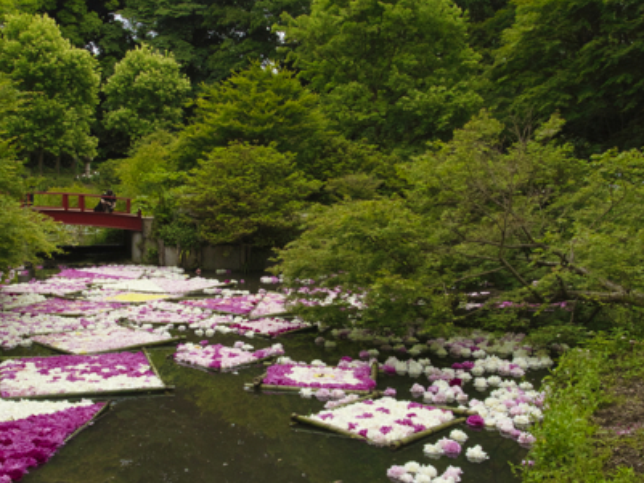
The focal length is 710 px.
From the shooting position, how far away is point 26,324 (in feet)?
36.8

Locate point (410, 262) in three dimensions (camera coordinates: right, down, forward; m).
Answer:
(1.15, 0.28, 9.82)

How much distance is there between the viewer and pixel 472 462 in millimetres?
6137

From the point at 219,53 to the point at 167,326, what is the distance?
28.9 meters

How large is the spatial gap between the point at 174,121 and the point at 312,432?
29.3m

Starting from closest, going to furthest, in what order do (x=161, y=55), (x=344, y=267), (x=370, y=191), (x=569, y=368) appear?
(x=569, y=368), (x=344, y=267), (x=370, y=191), (x=161, y=55)

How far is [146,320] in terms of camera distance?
1197cm

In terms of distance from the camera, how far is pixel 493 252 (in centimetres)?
986

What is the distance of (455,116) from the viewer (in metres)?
21.6

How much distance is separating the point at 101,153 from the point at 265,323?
29.3m

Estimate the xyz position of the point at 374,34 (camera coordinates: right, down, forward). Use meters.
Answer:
(1.58, -6.66, 23.04)

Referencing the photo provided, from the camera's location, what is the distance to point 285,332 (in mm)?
11082

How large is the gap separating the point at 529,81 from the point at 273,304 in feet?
33.9

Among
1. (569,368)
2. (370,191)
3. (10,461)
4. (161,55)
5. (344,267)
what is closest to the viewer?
(10,461)

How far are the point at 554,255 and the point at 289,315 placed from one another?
423 cm

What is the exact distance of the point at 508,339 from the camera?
10409 mm

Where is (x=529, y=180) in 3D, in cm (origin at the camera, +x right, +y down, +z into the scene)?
(298, -91, 1080)

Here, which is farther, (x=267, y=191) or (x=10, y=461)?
(x=267, y=191)

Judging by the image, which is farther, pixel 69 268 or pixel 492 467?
pixel 69 268

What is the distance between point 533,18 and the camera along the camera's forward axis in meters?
18.9

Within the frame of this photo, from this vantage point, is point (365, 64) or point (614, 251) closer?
point (614, 251)

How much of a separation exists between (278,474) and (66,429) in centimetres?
215

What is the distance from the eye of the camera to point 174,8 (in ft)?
131
